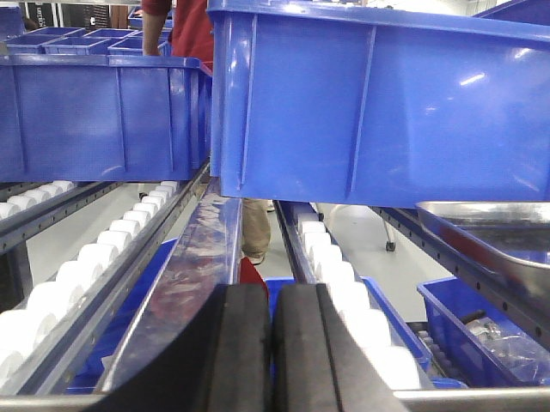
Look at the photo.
Now find how far the overhanging blue bin at (x=378, y=112) is from the white rollers at (x=335, y=267). In cm, please. Reply in plain English. The white rollers at (x=335, y=267) and the overhanging blue bin at (x=378, y=112) sit about 15.3 cm from each other.
what depth is the overhanging blue bin at (x=378, y=112) at
In cm, please. Reply in plain English. The image puts the overhanging blue bin at (x=378, y=112) at a depth of 38.0 cm.
What's the distance between the spot at (x=373, y=370) and the spot at (x=224, y=360) in cm? Reply in plain English. The 3D distance between the spot at (x=373, y=370) and the spot at (x=224, y=360) comes to 2.5 cm.
